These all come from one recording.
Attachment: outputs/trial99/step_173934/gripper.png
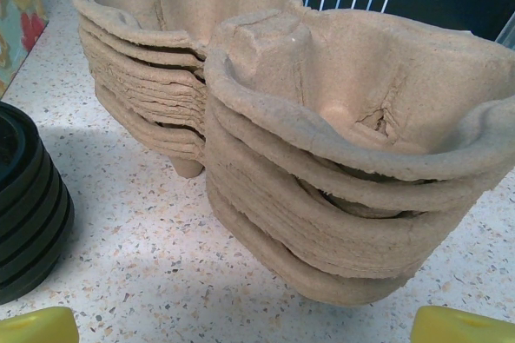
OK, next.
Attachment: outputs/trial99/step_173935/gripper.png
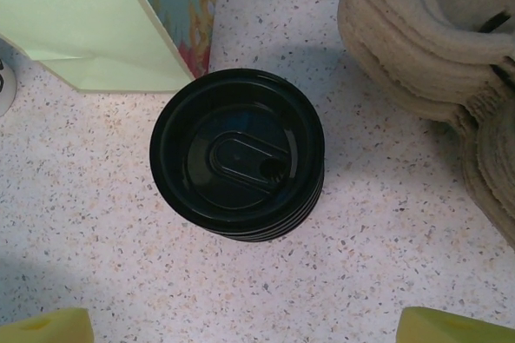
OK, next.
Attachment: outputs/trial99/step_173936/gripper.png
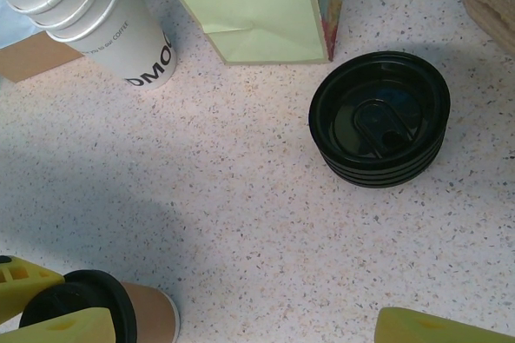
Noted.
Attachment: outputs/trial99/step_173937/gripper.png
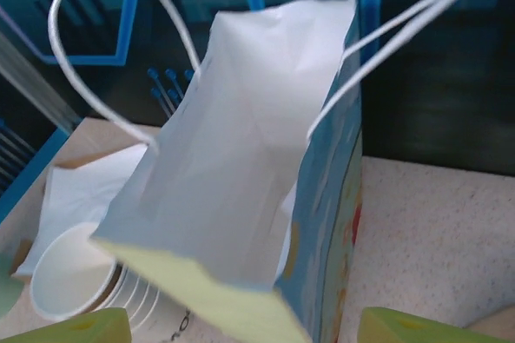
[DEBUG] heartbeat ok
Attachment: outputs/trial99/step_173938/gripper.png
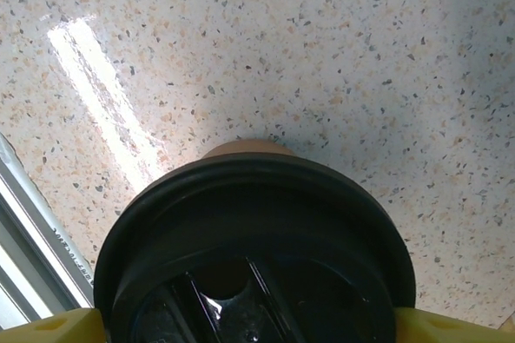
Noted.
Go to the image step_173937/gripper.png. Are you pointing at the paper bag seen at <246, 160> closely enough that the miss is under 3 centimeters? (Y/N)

N

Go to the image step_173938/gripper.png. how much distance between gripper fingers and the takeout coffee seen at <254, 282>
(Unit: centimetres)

2.0 centimeters

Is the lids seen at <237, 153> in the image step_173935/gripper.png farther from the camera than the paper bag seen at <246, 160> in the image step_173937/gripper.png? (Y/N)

N

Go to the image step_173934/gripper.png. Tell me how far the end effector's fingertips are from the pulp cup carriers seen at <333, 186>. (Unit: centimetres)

4.5 centimeters

